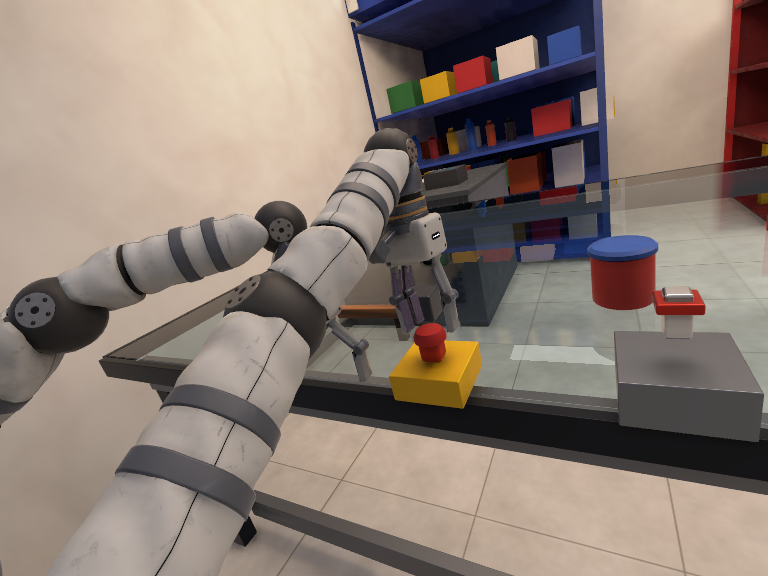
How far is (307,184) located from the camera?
2.583m

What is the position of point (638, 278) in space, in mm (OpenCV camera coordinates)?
(433, -16, 645)

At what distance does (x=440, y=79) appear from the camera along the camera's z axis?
3355 mm

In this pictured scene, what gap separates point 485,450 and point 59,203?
1864 mm

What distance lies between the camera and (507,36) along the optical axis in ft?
13.075

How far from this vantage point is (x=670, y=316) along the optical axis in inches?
16.29

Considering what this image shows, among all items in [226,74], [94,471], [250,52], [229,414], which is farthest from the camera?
[250,52]

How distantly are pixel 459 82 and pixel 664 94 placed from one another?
2.154 m

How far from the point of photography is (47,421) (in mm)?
1343

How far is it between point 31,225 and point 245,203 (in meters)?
0.956

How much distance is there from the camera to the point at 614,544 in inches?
42.56

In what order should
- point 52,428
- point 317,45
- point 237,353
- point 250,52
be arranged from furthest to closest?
point 317,45, point 250,52, point 52,428, point 237,353

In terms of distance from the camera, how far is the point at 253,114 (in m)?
2.201

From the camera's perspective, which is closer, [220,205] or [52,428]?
[52,428]

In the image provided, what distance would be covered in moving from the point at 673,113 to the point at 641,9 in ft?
3.333

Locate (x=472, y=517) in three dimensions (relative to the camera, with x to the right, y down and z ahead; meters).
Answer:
(0.293, 0.760, 1.257)

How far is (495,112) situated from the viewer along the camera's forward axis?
170.11 inches

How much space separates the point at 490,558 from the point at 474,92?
116.29 inches

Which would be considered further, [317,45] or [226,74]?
[317,45]

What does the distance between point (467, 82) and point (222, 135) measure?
2.240 meters

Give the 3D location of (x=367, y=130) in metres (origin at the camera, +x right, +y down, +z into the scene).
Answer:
(-0.143, -1.362, 3.281)

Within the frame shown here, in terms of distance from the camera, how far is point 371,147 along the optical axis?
1.528 feet

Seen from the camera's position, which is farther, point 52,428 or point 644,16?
point 644,16
